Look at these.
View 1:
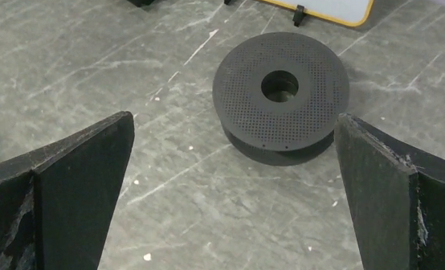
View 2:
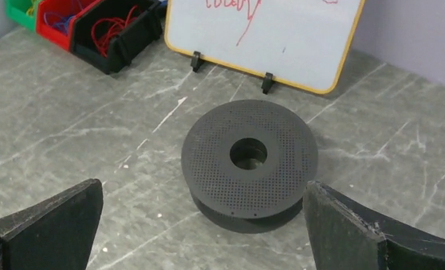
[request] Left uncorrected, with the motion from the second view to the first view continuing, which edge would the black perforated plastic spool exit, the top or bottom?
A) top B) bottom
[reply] A)
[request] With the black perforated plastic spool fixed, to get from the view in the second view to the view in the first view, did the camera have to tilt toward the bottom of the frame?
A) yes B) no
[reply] A)
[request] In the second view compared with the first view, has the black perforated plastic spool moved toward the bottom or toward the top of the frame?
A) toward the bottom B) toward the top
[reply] A)
